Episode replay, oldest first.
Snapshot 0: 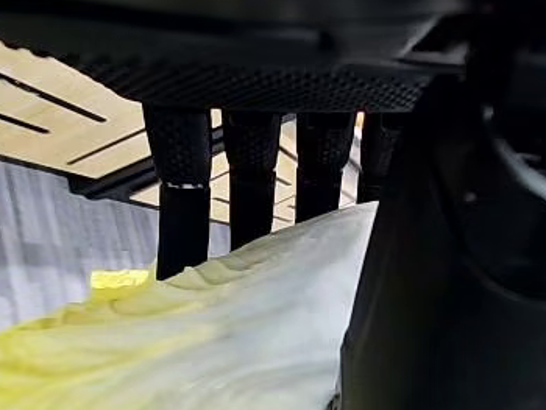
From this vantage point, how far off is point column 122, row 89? 9.0 centimeters
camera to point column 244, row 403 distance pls 11.7 centimeters
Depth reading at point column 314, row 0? 5.3 centimeters
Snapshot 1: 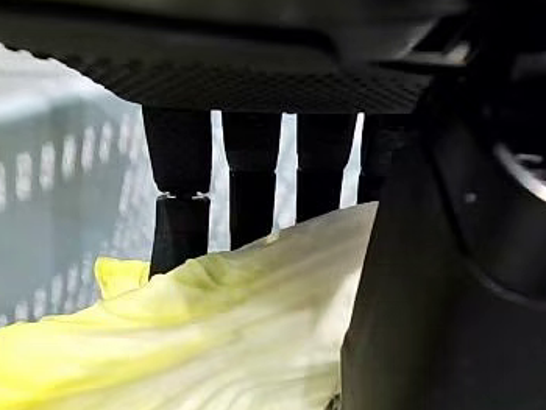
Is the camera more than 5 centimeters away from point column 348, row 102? yes
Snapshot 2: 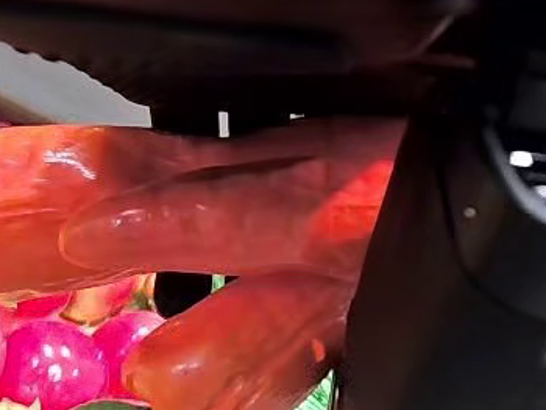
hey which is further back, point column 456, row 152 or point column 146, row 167 point column 146, row 167
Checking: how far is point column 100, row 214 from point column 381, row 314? 5.1 centimeters
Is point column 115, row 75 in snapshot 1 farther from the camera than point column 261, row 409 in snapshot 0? no
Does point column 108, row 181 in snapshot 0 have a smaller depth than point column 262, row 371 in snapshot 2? no
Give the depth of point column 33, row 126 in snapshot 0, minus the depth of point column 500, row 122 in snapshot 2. 77.5 centimeters
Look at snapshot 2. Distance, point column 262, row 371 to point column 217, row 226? 2.8 centimeters
